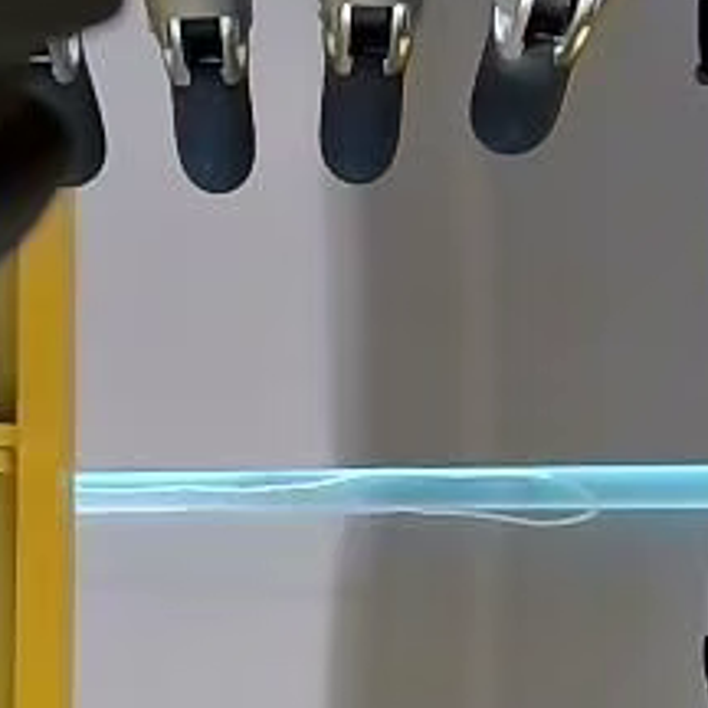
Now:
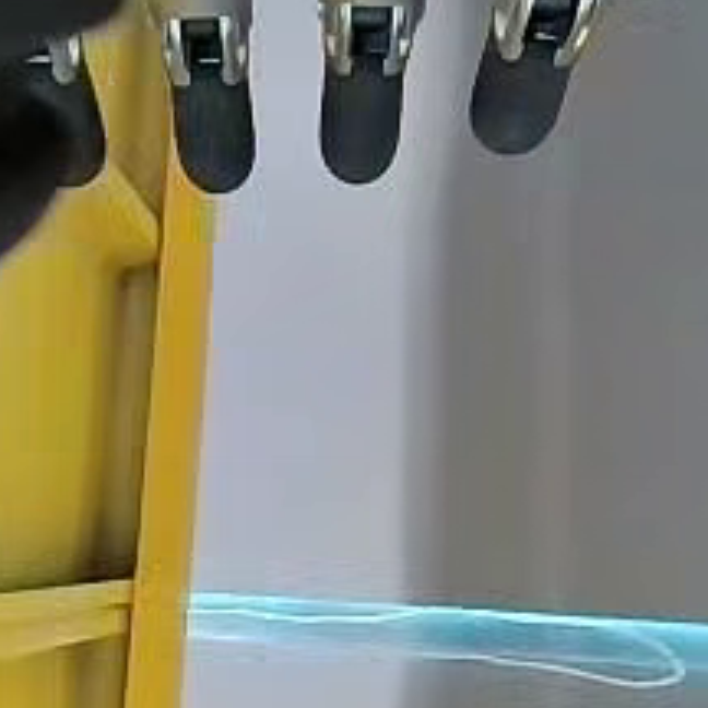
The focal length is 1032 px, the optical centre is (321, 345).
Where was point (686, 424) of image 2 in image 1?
[600, 269]
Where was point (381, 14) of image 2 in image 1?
on the gripper
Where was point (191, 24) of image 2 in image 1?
on the gripper
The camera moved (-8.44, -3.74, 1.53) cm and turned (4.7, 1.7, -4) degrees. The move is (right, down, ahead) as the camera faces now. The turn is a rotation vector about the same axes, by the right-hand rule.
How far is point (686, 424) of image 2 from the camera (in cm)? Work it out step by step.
Match in image 1: (600, 269)
Lens distortion: small
Without the rotation = (600, 269) rotated by (-4.7, -1.7, 4) degrees = (569, 372)
Shift in x = 569 − 686 = -117 px
Pixels from centre = 569 − 321 = 248 px
Depth = (focal length × move right − pixels from centre × move ahead) / shift = (1032 × (-8.44) − 248 × 1.53) / (-117) = (-8710.08 − 379.44) / (-117) = -9089.52 / (-117) = 77.7 cm
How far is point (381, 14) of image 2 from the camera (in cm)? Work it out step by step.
Match in image 1: it moves with the camera, so can't triangulate
Depth by eye ≈ 15.5 cm
